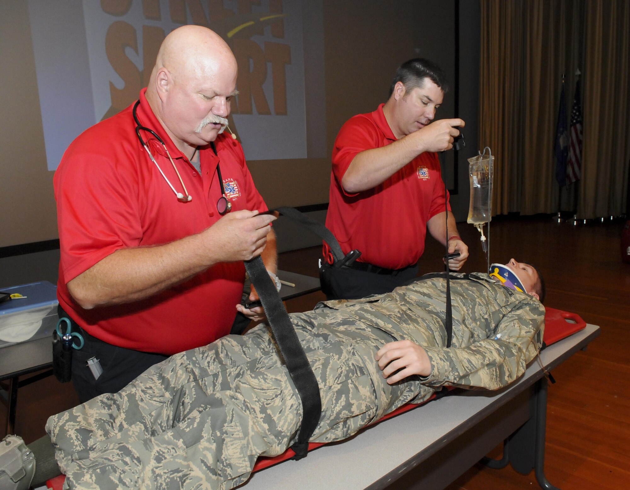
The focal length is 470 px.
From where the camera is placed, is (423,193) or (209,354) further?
(423,193)

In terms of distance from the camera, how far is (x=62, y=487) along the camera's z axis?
100cm

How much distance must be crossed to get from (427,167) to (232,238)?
52.4 inches

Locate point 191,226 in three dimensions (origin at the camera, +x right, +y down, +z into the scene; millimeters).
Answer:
(-362, -54, 1378)

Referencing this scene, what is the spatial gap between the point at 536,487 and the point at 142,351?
1628 mm

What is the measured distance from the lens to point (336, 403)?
117cm

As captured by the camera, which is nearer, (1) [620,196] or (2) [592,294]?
(2) [592,294]

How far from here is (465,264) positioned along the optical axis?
486 cm

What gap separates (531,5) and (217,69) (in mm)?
7917

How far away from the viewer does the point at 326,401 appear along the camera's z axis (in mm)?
1170

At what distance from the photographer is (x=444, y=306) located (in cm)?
169

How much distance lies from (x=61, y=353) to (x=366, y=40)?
5.78 meters

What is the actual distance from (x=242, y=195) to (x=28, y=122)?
120 inches

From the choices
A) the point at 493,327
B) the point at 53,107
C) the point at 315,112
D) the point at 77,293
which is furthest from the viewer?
the point at 315,112

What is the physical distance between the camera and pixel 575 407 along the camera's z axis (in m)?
2.35

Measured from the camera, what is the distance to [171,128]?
1.36m

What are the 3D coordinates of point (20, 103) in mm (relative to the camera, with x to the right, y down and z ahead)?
(-2308, -1106, 3686)

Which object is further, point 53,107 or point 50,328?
point 53,107

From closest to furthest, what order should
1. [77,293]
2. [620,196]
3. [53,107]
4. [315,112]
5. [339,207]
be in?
[77,293]
[339,207]
[53,107]
[315,112]
[620,196]

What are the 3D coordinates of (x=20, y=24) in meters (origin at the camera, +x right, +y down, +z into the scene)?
(-2.24, -1.68, 3.58)

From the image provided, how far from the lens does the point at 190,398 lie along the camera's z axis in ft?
3.92

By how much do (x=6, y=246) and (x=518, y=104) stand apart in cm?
757

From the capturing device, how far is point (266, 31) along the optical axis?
16.6ft
